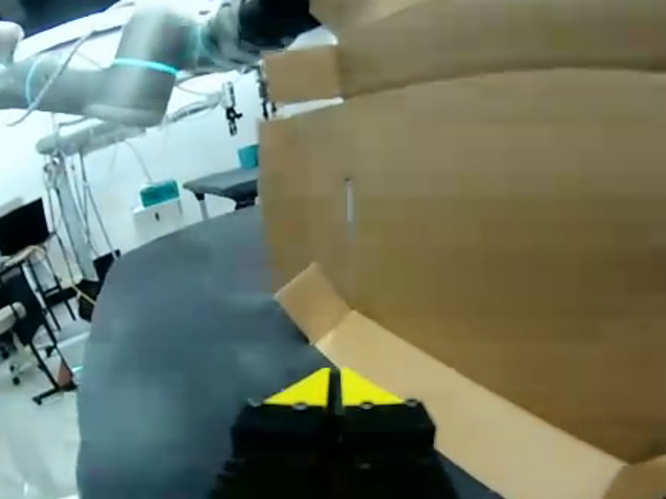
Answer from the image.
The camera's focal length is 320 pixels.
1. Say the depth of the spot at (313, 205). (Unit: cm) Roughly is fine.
Roughly 22 cm
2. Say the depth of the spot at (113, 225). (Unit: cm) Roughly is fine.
Roughly 235 cm
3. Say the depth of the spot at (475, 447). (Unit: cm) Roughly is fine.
Roughly 11 cm
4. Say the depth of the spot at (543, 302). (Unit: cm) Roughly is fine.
Roughly 10 cm
